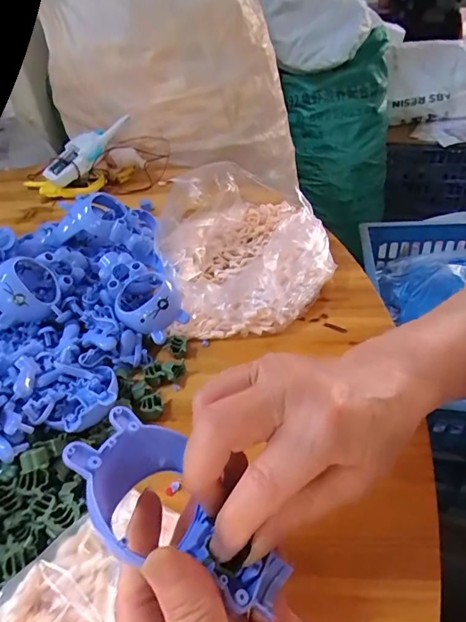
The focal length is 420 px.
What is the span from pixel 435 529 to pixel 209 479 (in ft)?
0.525

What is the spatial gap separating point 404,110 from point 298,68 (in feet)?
2.171

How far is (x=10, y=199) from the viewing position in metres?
0.763

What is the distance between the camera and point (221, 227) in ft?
1.674

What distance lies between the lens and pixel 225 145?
803 millimetres

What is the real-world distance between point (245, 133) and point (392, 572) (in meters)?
0.758

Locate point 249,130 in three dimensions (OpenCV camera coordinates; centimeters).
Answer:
(3.3, -35.2, 81.7)

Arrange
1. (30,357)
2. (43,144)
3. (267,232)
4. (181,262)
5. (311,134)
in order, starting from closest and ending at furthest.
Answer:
1. (30,357)
2. (181,262)
3. (267,232)
4. (43,144)
5. (311,134)

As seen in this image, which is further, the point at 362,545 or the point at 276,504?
the point at 362,545

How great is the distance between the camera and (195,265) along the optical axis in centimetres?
46.5

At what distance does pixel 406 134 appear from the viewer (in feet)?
5.710

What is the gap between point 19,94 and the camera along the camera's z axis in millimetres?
1148

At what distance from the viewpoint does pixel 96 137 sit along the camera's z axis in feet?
2.299

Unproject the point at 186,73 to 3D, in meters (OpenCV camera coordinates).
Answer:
(-0.084, -0.425, 0.750)

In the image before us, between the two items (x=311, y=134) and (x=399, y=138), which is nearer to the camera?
(x=311, y=134)

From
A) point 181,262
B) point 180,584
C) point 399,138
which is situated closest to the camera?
point 180,584

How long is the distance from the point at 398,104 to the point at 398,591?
1946 mm

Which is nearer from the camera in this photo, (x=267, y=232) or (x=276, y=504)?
(x=276, y=504)

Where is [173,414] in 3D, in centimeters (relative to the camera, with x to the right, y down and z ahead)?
(-4.7, 8.3, 33.4)

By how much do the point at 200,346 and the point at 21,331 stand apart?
0.536 ft

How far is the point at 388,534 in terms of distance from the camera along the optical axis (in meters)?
0.247

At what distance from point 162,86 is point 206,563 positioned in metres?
0.781

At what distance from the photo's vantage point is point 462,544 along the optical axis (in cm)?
93.0
